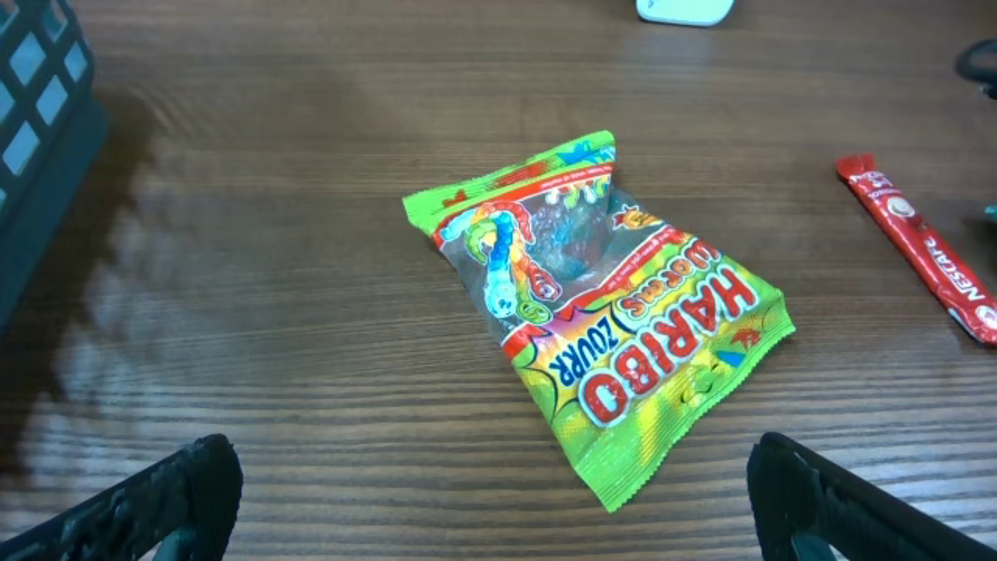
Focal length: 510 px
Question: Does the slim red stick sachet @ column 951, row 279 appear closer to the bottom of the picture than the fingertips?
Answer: No.

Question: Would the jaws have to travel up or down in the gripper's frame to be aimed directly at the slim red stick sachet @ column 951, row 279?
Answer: It's down.

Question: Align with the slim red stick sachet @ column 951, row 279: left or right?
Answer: I'd say right.

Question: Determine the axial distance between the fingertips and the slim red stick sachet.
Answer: 20.5 cm ahead.

